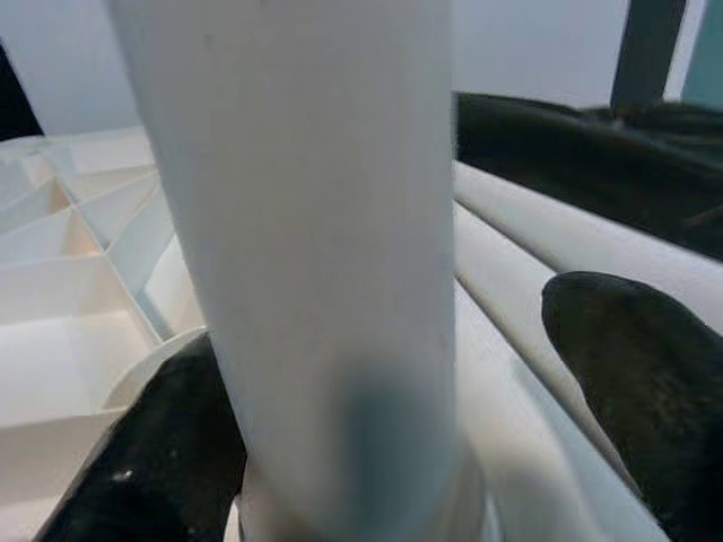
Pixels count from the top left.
(1) checking depth order, point (406, 338) or point (603, 54) nearer the camera?
Solution: point (406, 338)
(2) From point (661, 360), how far is point (263, 226)? In cm, please. Number only.
Solution: 6.0
(3) If I'm looking through this camera, how far away is point (661, 360)? In cm, please. Number only.
Solution: 6.7
